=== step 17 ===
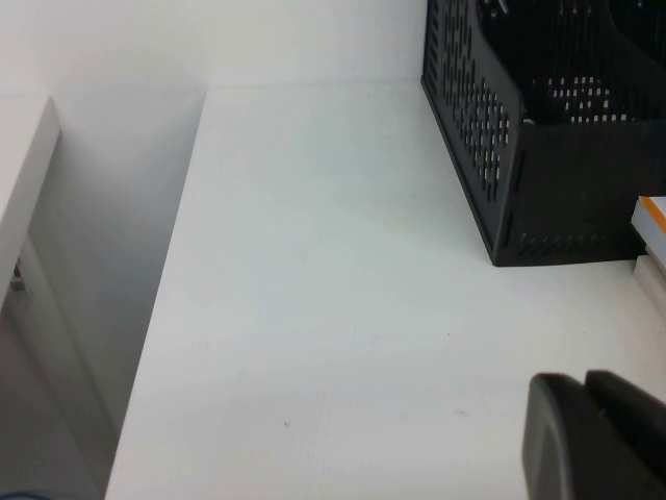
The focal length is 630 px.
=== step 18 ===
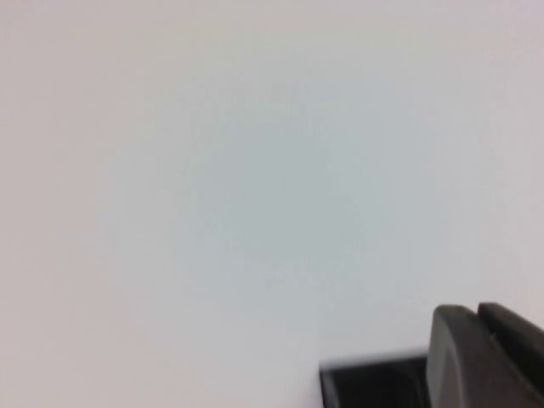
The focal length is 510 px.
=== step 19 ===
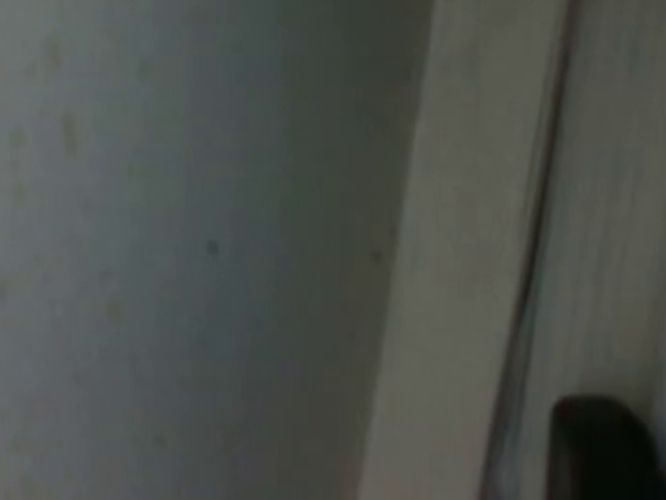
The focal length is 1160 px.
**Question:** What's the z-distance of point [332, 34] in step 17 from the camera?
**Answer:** 55.2 centimeters

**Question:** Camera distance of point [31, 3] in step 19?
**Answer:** 7.7 centimeters

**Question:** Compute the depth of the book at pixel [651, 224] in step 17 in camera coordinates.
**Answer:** 35.0 centimeters

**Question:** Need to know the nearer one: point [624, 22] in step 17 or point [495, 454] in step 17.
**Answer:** Point [495, 454] in step 17

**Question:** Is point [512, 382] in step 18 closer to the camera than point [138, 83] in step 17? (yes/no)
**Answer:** Yes

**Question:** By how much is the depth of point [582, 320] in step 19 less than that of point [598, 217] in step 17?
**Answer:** 24.1 centimeters

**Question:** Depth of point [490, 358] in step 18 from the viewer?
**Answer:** 8.6 centimeters

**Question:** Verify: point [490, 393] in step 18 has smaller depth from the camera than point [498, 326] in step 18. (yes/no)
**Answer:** Yes

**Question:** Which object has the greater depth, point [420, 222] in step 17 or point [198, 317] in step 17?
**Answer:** Point [420, 222] in step 17

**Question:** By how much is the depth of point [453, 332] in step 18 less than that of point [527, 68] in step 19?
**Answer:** 3.2 centimeters

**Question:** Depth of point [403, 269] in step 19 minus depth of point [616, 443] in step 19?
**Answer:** 3.6 centimeters

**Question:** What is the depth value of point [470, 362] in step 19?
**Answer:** 13.2 centimeters

